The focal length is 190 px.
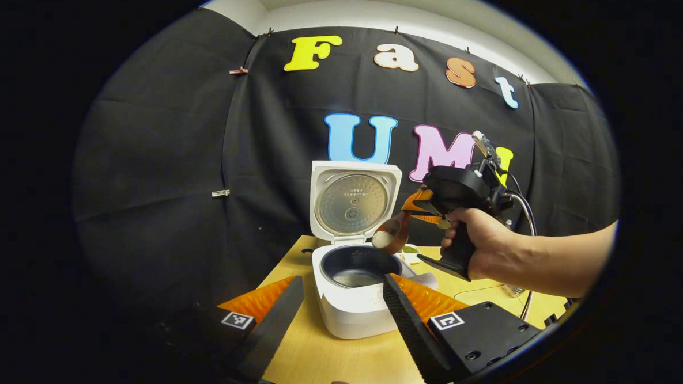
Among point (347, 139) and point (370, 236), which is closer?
point (370, 236)

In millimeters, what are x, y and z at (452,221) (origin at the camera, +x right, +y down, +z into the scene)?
(170, 52, 244)

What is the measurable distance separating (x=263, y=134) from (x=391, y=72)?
0.712 metres

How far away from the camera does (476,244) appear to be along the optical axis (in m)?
0.185

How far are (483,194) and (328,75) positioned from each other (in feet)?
2.822

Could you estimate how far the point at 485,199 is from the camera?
0.196 metres

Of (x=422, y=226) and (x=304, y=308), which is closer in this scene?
(x=304, y=308)

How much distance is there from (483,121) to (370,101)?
627 mm

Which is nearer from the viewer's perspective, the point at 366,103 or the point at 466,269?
the point at 466,269

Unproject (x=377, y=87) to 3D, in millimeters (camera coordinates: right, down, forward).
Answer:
(167, -557, 722)

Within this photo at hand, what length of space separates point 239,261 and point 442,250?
1.050 metres

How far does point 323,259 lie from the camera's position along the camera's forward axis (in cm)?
42.6

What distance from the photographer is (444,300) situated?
8.5 cm

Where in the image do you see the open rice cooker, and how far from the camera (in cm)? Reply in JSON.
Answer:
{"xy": [355, 294], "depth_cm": 29.3}

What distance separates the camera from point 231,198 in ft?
2.683

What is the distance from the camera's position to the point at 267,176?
0.842 m

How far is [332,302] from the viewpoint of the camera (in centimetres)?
27.0

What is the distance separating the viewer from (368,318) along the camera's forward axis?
0.835ft
